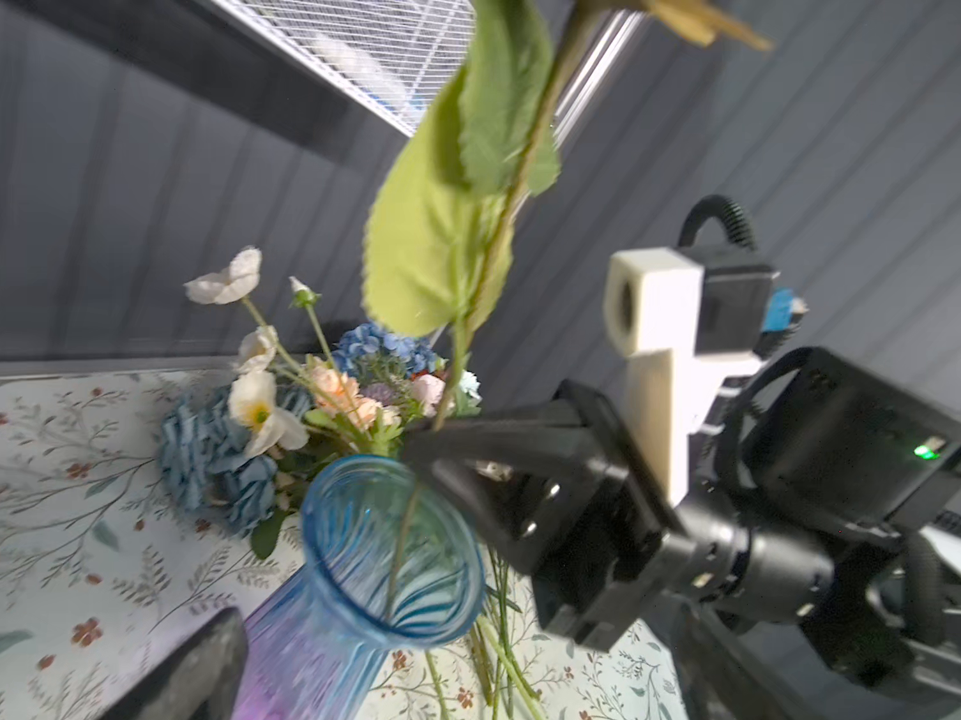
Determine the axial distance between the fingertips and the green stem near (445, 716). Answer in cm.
About 15.9 cm.

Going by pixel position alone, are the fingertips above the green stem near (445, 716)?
Yes.

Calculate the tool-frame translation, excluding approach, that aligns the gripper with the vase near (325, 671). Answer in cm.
5.9 cm to the left, 11.3 cm down.

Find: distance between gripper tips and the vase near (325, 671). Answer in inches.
About 5.6 in.

